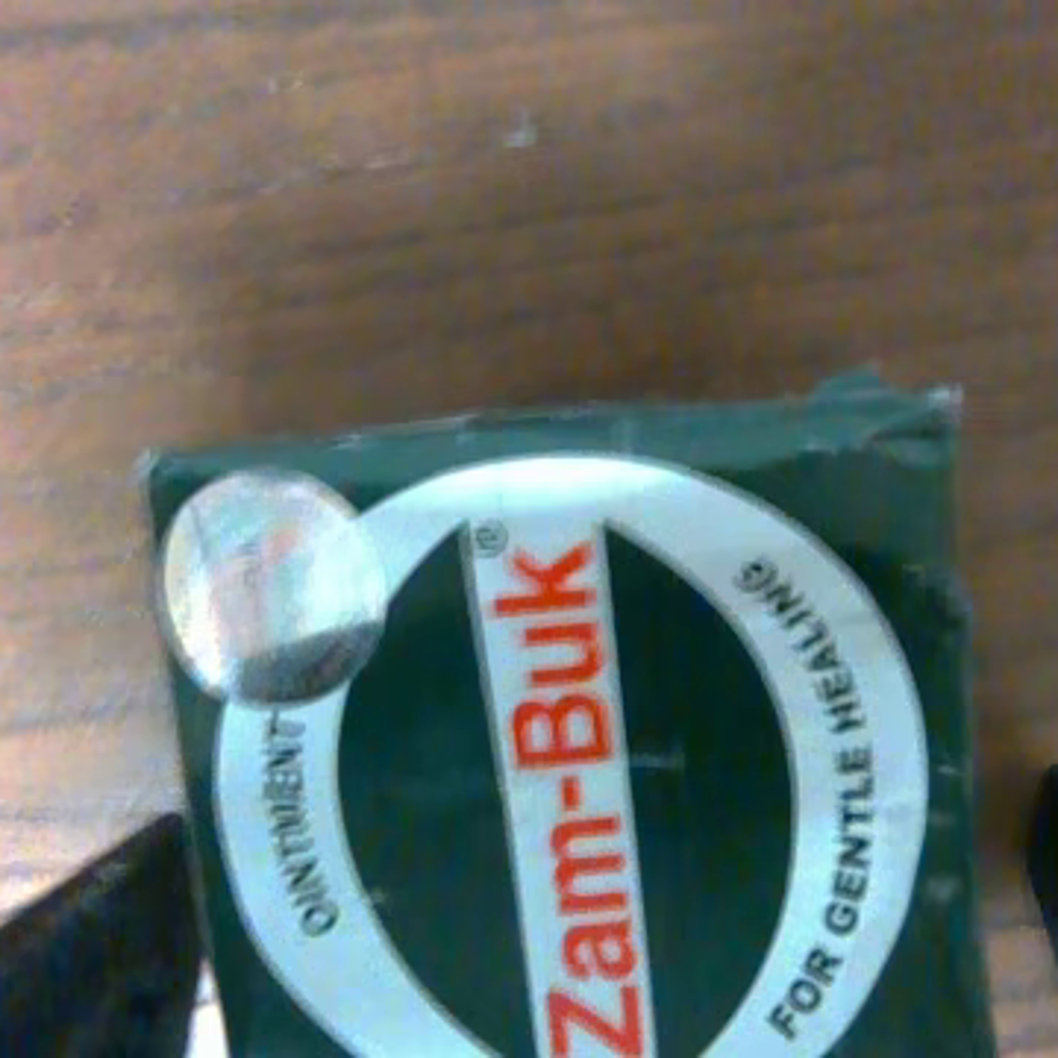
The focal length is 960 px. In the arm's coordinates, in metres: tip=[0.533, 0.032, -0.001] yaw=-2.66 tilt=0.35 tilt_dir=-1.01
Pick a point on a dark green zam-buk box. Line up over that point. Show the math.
Dark green zam-buk box: at (592, 839)
Going straight down, the gripper lands at: (586, 874)
Gap right in the picture ≈ 0.002 m
Gap up in the picture ≈ 0.012 m
Picture right, in the arm's axes = (cos(yaw), sin(yaw)) = (cos(-2.66), sin(-2.66)) = (-0.886, -0.463)
Picture up, in the arm's axes = (-sin(yaw), cos(yaw)) = (0.463, -0.886)
Move = gap right * picture right + gap up * picture up = 0.002 * (-0.886, -0.463) + 0.012 * (0.463, -0.886) = (0.004, -0.012) m
New position = tip + move = (0.533, 0.032) + (0.004, -0.012) = (0.537, 0.020) m
Distance to move = sqrt(0.004^2 + (-0.012)^2) = 0.013 m
Lined up before the move (within 0.02 m)? 0.013 < 0.02, so yes
